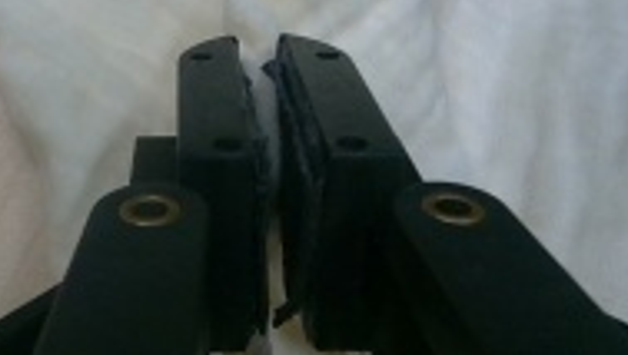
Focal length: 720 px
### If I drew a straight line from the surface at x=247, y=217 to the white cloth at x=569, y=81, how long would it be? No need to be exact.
9 cm

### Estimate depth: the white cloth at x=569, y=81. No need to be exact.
15 cm

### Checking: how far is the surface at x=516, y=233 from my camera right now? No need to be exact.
8 cm

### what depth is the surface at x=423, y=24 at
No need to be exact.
13 cm

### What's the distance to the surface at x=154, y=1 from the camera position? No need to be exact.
13 cm

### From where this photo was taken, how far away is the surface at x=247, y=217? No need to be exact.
8 cm

